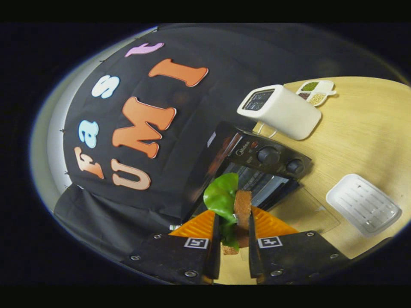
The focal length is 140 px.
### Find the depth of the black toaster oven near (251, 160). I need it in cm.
22.4 centimeters

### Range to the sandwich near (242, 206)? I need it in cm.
12.0 centimeters

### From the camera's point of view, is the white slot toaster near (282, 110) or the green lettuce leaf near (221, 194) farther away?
The white slot toaster

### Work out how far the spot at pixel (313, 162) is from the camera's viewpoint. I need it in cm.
22.8 centimeters

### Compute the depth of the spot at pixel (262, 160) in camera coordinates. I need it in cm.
22.0 centimeters

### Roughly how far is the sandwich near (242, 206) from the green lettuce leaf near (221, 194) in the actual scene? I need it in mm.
25 millimeters

